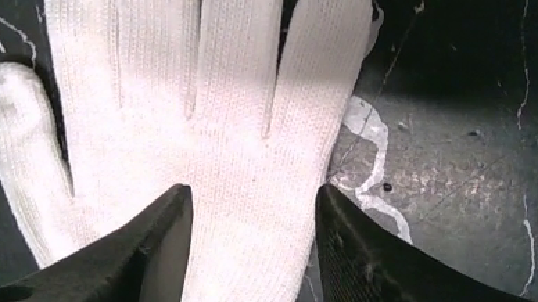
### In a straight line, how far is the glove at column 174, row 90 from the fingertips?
about 2.5 inches

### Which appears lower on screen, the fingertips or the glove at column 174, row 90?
the fingertips

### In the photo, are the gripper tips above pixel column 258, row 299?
yes

